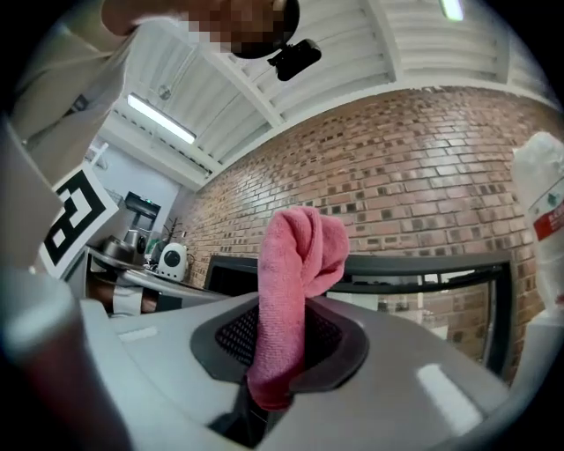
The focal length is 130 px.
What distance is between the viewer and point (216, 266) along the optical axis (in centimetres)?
37.3

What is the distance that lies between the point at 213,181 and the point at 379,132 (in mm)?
2263

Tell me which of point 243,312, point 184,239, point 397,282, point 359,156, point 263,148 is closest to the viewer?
point 243,312

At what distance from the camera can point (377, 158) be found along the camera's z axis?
56.4cm

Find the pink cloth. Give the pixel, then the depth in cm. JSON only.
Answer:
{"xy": [295, 283], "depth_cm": 7.7}

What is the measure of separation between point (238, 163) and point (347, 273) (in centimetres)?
188.8

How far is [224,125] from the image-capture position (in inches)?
65.33

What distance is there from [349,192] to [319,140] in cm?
55.3

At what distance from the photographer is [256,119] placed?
156.4 centimetres

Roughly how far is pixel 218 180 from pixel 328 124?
1.680 metres

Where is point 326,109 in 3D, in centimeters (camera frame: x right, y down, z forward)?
(41.2, -111.0, 100.2)

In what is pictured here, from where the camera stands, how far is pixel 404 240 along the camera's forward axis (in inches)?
15.37

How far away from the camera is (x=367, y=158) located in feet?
1.971

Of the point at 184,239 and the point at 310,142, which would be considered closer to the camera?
the point at 310,142

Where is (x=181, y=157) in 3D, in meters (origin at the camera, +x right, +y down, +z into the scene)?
(-2.089, -1.408, 2.171)

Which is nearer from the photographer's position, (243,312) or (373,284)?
(243,312)

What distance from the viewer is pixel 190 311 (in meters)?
0.055

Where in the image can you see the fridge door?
[432, 274]

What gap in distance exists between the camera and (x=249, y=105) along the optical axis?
1.369 metres
